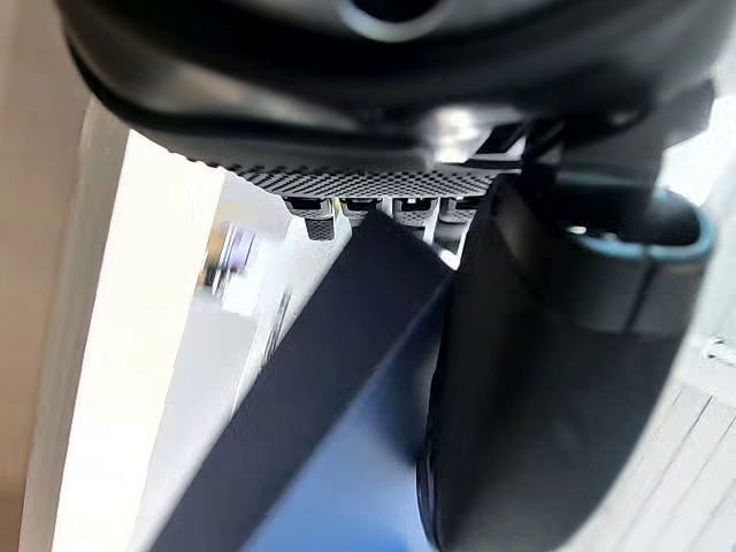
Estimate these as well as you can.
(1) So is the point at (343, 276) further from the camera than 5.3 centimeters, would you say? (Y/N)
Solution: Y
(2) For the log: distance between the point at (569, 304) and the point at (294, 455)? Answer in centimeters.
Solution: 7.7
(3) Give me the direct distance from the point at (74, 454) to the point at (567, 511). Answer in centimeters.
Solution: 27.8
